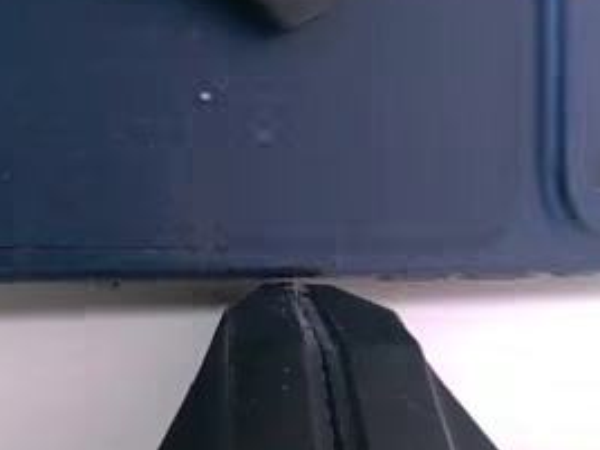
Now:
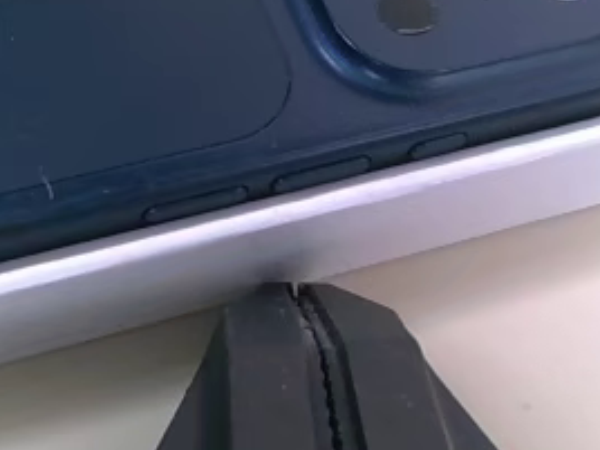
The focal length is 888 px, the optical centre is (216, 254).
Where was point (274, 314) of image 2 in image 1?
on the gripper
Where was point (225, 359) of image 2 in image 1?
on the gripper
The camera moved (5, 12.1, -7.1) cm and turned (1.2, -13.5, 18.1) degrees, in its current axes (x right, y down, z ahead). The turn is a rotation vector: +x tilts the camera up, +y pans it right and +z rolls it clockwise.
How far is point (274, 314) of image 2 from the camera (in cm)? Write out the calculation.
Same point in image 1: it moves with the camera, so can't triangulate
Depth: about 7.8 cm
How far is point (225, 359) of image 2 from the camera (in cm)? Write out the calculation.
Same point in image 1: it moves with the camera, so can't triangulate
Depth: about 7.3 cm
